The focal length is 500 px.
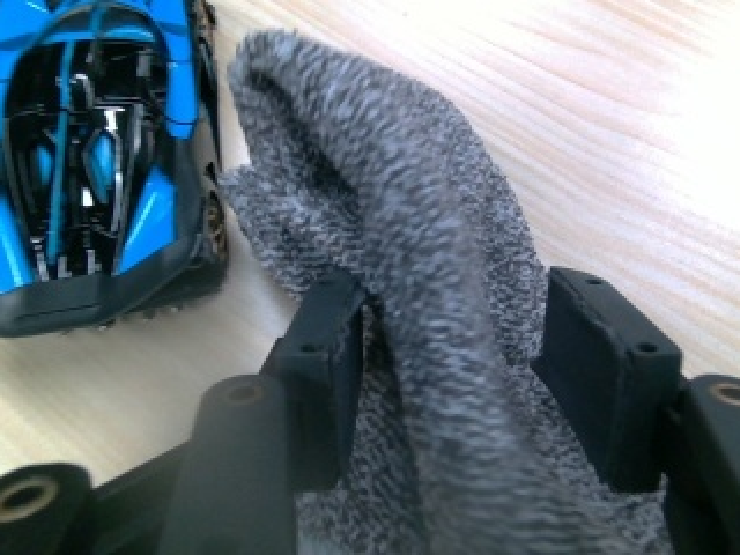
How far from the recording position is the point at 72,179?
140 millimetres

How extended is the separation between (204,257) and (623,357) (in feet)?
0.338

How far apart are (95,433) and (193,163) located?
0.077 metres

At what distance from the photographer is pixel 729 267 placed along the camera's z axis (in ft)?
0.504

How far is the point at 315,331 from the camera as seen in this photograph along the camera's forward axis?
3.11 inches

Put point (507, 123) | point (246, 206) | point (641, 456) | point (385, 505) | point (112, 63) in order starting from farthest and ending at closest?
1. point (507, 123)
2. point (112, 63)
3. point (246, 206)
4. point (385, 505)
5. point (641, 456)

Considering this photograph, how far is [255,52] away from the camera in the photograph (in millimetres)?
112

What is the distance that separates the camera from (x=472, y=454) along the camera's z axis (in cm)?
7.8

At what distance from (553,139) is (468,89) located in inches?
1.48

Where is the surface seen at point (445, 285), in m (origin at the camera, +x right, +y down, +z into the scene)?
(0.014, 0.001, 0.089)

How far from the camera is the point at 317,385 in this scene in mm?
73

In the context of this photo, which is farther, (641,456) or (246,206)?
(246,206)

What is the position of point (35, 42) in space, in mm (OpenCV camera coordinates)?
(-104, -74, 166)

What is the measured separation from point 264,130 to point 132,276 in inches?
1.84

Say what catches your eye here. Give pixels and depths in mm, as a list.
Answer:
- cloth (385, 183): 96 mm

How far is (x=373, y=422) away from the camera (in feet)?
0.365

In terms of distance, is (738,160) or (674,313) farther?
(738,160)

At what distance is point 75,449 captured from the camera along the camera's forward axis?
0.137 m
